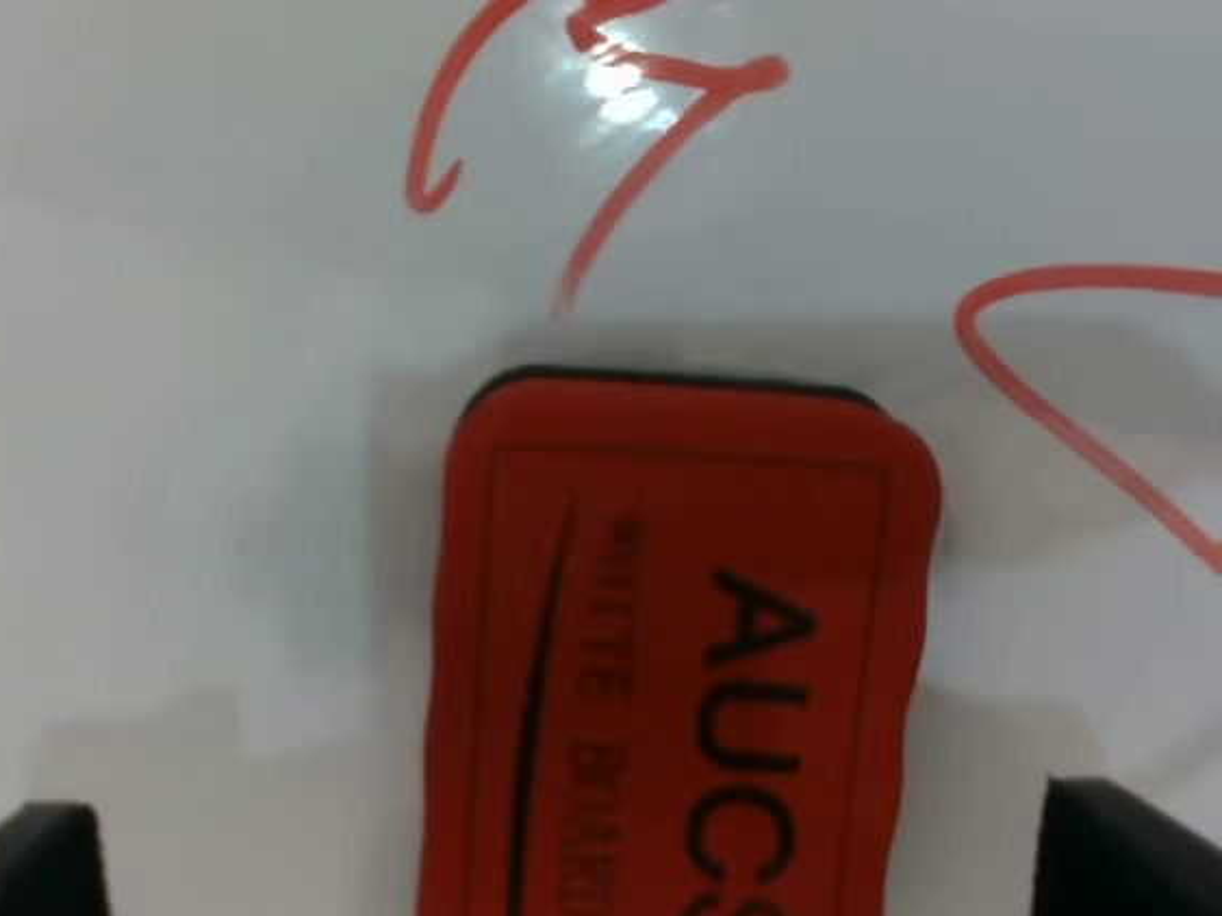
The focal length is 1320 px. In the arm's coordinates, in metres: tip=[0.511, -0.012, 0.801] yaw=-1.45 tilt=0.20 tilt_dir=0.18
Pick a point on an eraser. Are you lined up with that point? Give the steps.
Eraser: at (691, 741)
Spot straight below the gripper: (545, 701)
Error right in the picture ≈ 0.018 m
Error up in the picture ≈ -0.005 m
Picture right, in the arm's axes = (cos(yaw), sin(yaw)) = (cos(-1.45), sin(-1.45)) = (0.121, -0.993)
Picture up, in the arm's axes = (-sin(yaw), cos(yaw)) = (0.993, 0.121)
Move = error right × picture right + error up × picture up = 0.018 × (0.121, -0.993) + (-0.005) × (0.993, 0.121) = (-0.003, -0.018) m
Target = tip + move = (0.511, -0.012) + (-0.003, -0.018) = (0.508, -0.030) m
Length of the move = √((-0.003)² + (-0.018)²) = 0.018 m
Lined up (within 0.02 m)? 0.018 < 0.02, so yes
